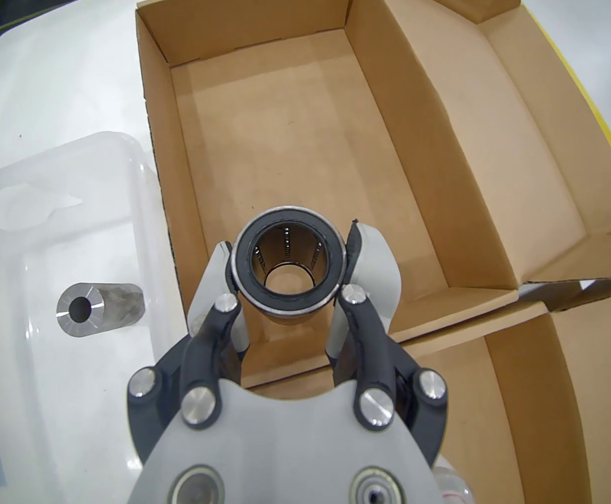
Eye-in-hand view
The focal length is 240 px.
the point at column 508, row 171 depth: 178 mm
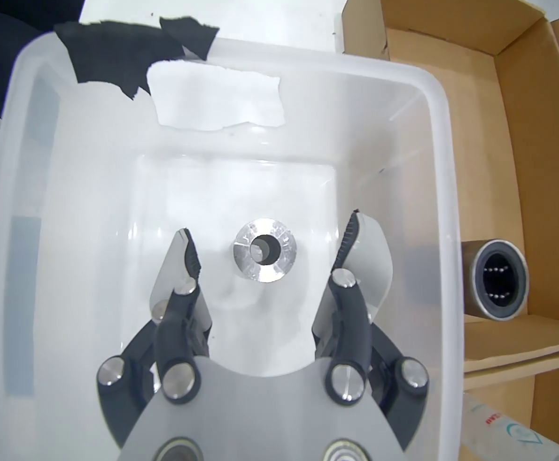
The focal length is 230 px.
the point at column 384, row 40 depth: 145 mm
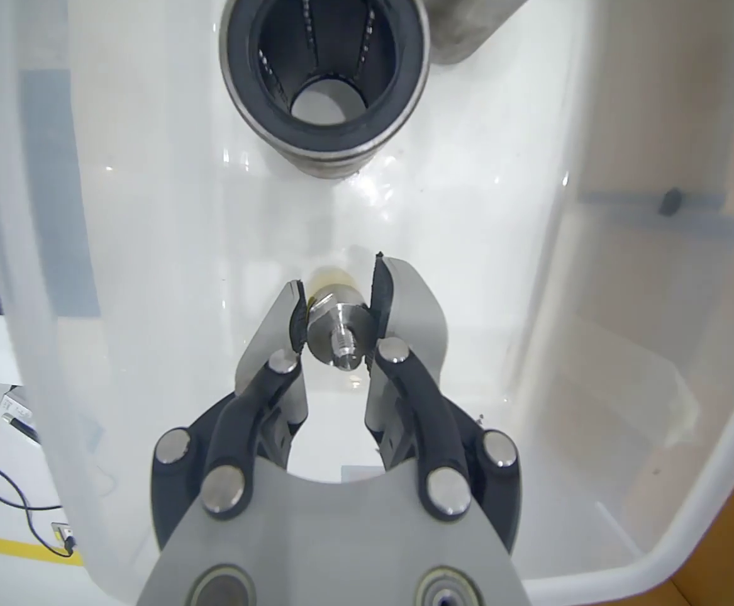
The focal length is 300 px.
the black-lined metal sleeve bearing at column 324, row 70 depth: 112 mm
